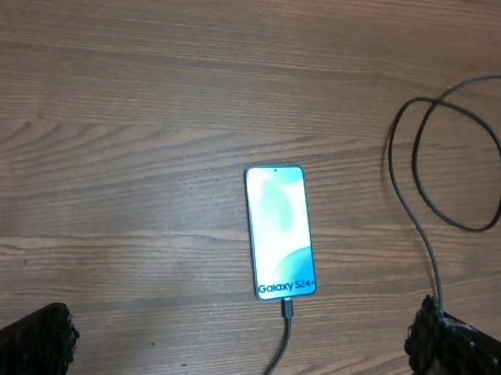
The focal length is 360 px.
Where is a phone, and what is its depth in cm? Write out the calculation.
Location: (277, 204)
Endpoints: (274, 166), (286, 298)
Size in pixels = √((286 - 274)² + (298 - 166)²) = 133 px
Actual size ≈ 15.8 cm
Distance from the camera = focal length × actual size / size in pixels = 360 × 15.8 / 133 = 42.8 cm
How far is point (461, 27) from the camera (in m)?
0.582
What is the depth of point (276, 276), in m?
0.418
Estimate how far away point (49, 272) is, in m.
0.359
